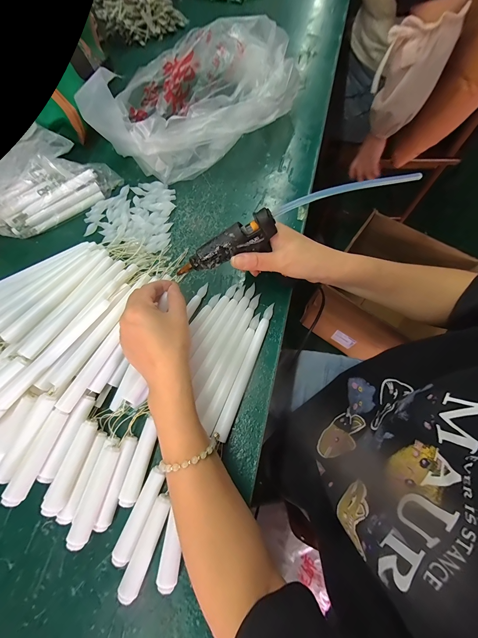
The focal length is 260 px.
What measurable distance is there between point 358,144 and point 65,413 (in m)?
1.057

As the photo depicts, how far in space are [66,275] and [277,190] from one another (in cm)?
32.2

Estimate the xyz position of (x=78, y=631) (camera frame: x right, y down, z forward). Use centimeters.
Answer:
(-15.8, 30.8, 25.6)

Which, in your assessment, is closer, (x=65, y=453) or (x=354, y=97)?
(x=65, y=453)

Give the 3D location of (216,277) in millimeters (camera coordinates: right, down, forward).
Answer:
(-31, -57, 362)

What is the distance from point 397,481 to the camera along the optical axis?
0.765 ft

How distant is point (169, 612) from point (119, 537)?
0.084 metres

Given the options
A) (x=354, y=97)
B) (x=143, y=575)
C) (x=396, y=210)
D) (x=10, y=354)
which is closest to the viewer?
(x=143, y=575)

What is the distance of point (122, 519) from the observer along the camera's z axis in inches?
11.14

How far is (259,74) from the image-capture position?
1.369 ft

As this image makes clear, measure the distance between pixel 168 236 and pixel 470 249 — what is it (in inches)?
71.25

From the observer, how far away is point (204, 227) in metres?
0.387

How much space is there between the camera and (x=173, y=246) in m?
0.381

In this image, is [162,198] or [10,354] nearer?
[10,354]

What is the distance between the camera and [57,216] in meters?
0.396

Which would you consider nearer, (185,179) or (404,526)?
(404,526)

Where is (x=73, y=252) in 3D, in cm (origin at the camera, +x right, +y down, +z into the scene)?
(-22.7, -9.2, 35.5)

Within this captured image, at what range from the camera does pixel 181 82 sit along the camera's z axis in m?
0.433

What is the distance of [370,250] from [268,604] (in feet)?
3.387

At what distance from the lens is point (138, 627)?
0.837 ft

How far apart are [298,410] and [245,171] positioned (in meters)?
0.433

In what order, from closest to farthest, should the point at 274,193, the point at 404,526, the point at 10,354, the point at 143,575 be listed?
the point at 404,526
the point at 143,575
the point at 10,354
the point at 274,193

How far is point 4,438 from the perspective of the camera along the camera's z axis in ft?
0.913
